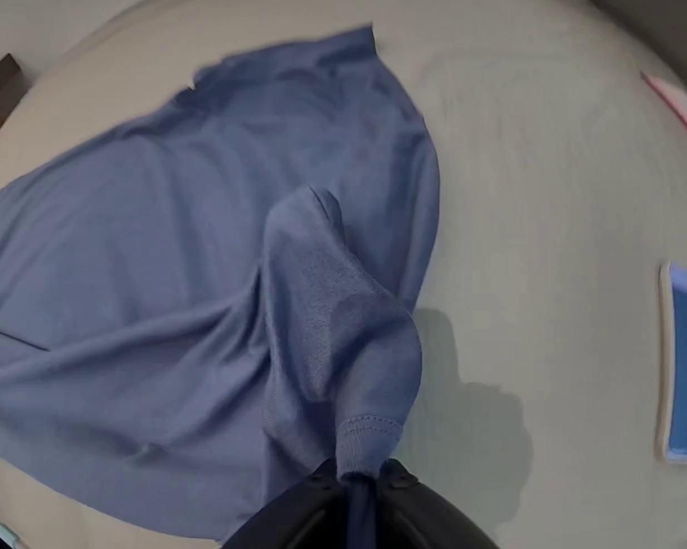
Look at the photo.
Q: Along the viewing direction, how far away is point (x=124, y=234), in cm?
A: 22.5cm.
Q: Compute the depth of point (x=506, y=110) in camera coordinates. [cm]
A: That's 24.7cm.
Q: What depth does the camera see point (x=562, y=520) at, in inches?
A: Around 4.5in.
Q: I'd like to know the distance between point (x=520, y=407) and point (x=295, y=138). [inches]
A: roughly 9.6in
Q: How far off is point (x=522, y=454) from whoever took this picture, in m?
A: Estimated at 0.134m.
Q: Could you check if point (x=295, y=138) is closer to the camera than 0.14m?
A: No
